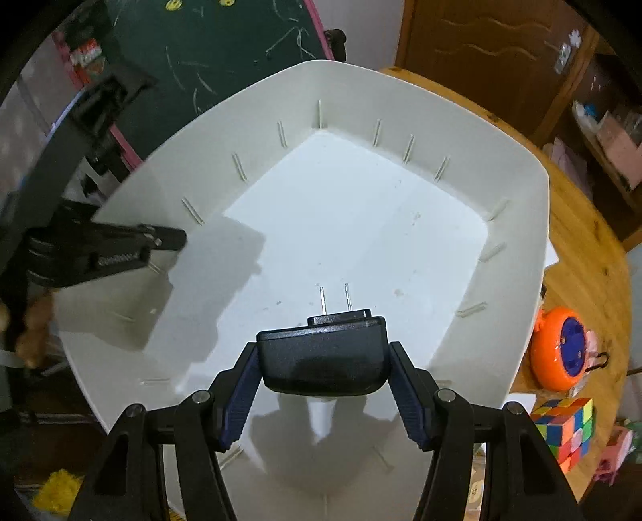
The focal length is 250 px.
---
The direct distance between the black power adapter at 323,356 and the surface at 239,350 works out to 8.9 cm.
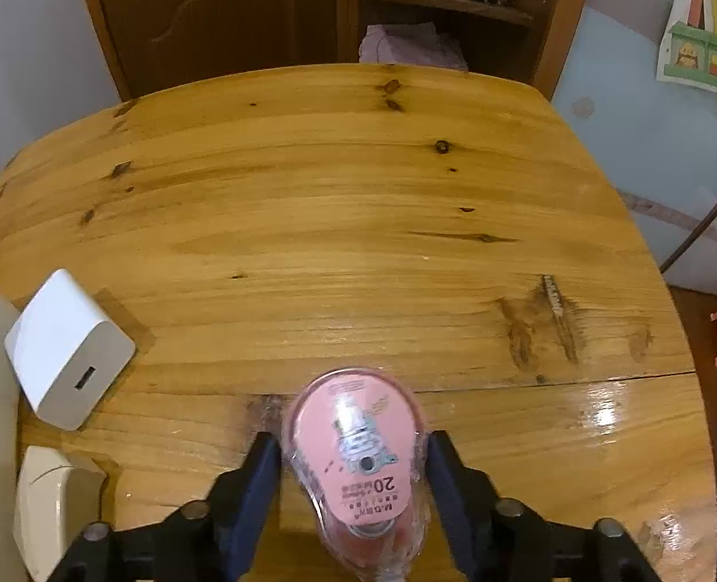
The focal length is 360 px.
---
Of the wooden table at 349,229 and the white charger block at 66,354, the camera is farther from the wooden table.
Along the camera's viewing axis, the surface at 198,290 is 15.5 cm out.
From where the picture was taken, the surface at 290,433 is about 10.6 cm away.
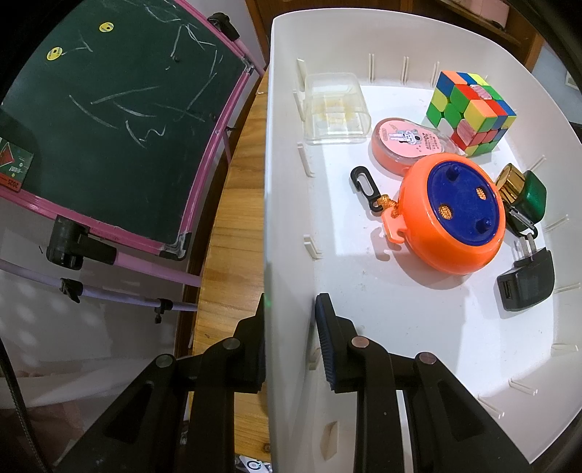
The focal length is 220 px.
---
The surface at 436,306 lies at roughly 11.7 cm from the camera.
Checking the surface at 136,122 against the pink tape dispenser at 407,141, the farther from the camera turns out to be the surface at 136,122.
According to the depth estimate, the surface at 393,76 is 16.6 cm from the camera.
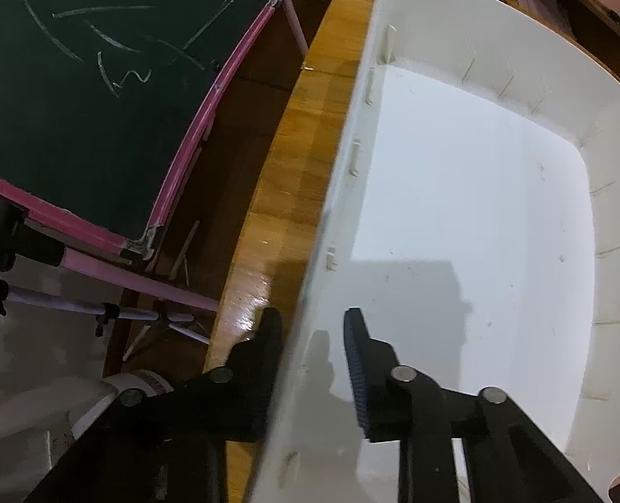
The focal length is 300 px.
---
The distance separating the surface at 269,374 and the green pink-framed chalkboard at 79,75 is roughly 29.7 cm.
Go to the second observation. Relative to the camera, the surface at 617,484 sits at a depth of 10.6 cm.
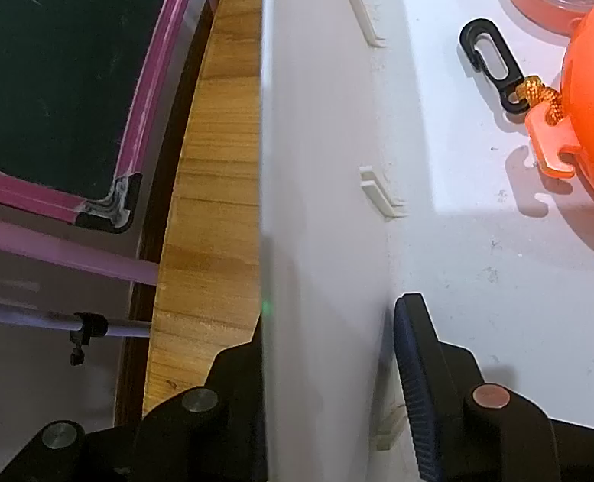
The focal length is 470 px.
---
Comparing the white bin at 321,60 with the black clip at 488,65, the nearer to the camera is the white bin.
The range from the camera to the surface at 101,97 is 32.2 cm.
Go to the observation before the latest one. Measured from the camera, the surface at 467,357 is 15.6 cm away.
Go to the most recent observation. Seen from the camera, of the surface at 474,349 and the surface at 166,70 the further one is the surface at 166,70.
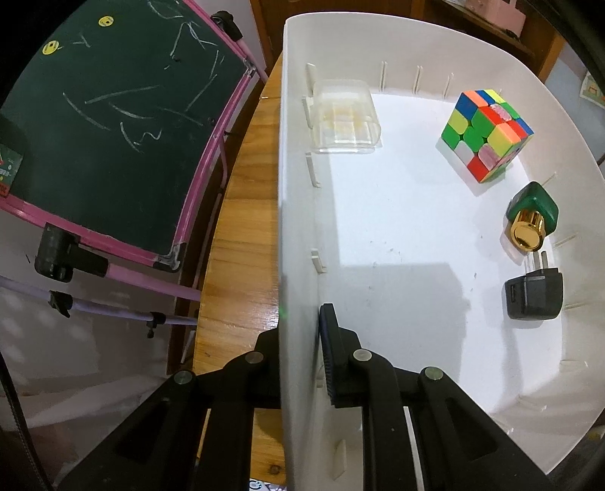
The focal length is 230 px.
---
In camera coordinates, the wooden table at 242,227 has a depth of 15.6 cm.
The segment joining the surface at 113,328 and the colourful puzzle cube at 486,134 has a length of 83.0 cm.
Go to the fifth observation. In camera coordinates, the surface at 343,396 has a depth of 8.6 cm.
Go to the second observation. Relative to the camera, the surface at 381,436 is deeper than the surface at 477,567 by 4.7 cm.
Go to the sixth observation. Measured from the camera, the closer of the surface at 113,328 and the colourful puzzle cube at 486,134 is the colourful puzzle cube at 486,134.
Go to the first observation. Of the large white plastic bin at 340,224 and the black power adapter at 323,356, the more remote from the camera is the large white plastic bin.
